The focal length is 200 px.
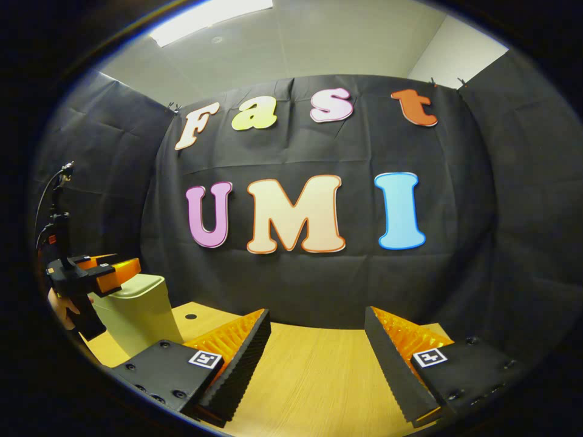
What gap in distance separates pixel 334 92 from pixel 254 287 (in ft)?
3.231

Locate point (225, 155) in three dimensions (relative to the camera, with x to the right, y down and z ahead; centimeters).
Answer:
(-29.6, -32.3, 81.8)

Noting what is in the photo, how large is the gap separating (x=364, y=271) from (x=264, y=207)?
42.1 centimetres

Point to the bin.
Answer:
(137, 315)

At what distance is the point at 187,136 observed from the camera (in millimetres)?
928

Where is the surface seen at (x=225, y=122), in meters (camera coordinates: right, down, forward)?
(-0.340, -0.542, 0.853)

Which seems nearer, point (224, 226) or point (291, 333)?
point (291, 333)

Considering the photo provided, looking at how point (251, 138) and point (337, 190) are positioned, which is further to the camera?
point (251, 138)

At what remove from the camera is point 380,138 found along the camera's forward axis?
611 millimetres

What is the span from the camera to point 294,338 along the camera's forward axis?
55.0cm

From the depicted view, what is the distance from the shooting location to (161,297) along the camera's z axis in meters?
0.373

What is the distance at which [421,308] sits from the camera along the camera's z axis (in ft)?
1.669

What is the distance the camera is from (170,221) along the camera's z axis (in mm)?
868

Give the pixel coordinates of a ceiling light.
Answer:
[210,15]

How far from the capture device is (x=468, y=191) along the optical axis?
0.484m

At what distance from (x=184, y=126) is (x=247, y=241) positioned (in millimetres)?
914

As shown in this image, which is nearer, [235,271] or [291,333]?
[291,333]

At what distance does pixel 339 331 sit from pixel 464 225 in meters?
0.608

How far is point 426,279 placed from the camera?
507mm
